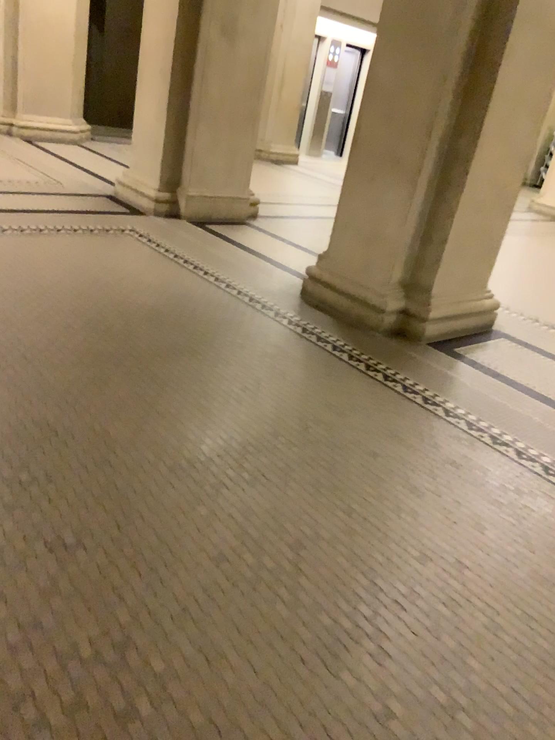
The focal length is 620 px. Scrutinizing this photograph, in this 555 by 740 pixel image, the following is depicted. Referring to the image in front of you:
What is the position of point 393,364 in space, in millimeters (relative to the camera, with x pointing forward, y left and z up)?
(3312, -627, -12)

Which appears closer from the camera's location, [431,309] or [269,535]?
[269,535]

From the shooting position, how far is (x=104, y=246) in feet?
14.1

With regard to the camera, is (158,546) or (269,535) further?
(269,535)

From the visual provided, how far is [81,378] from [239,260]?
7.73ft

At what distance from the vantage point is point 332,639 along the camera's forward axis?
1.56 m

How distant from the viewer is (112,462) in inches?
80.6

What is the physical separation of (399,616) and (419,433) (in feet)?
3.59

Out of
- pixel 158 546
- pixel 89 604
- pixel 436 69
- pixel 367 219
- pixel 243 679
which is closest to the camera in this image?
pixel 243 679

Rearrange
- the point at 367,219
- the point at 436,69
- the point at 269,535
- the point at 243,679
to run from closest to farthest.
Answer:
1. the point at 243,679
2. the point at 269,535
3. the point at 436,69
4. the point at 367,219

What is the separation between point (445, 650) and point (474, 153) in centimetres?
269

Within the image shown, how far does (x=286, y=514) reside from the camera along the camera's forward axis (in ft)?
6.49

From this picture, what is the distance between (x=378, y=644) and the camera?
1.57m

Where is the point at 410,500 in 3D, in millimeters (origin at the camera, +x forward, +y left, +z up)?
(2182, -475, -489)

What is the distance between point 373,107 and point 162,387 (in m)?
2.15

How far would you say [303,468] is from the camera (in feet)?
7.38

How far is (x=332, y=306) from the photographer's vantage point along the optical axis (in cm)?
391

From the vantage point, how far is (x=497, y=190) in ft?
12.2

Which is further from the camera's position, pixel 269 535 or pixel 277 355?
pixel 277 355

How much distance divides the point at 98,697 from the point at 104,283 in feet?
8.77

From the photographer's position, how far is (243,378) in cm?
281

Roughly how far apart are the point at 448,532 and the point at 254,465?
70 centimetres

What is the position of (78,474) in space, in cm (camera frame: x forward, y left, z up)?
(196, 63, -36)
